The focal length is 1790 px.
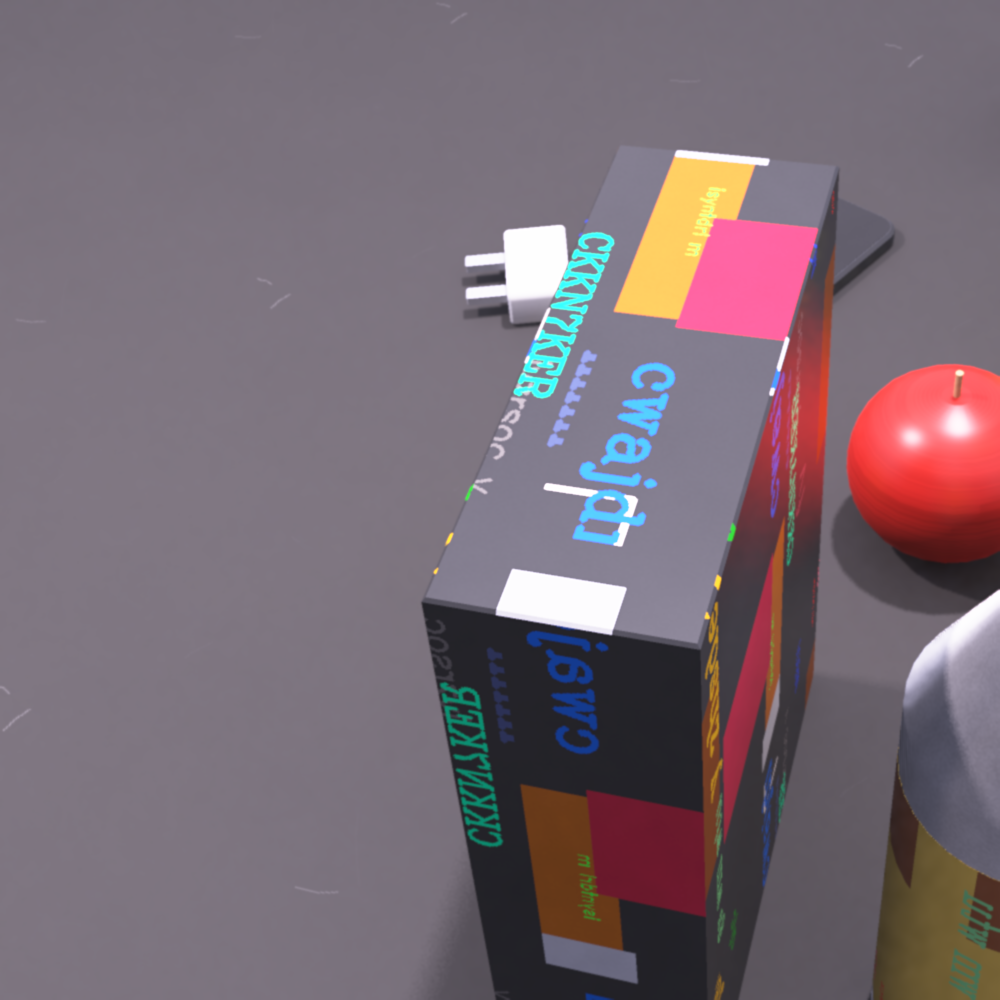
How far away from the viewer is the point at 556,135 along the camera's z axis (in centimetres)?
84.9

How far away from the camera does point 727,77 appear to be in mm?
870

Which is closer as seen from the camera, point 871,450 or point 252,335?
point 871,450

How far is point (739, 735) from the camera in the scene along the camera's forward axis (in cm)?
43.6

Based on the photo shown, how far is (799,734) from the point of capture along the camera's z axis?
1.942 ft

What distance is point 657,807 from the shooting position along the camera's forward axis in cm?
39.8

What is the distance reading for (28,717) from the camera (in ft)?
2.06

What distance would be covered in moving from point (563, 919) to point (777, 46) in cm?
56.1

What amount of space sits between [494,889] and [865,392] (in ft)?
1.08

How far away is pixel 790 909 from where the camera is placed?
1.798ft

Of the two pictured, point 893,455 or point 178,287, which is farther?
point 178,287

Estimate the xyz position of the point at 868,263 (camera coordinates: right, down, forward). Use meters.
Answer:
(0.156, -0.100, 0.757)

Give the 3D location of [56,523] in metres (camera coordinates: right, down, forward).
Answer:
(-0.172, 0.009, 0.696)

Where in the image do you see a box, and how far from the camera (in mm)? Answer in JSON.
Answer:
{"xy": [645, 584], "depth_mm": 367}

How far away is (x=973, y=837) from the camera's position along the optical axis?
404mm

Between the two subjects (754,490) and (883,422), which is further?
(883,422)

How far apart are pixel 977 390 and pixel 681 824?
0.26m

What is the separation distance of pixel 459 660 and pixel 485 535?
0.03m
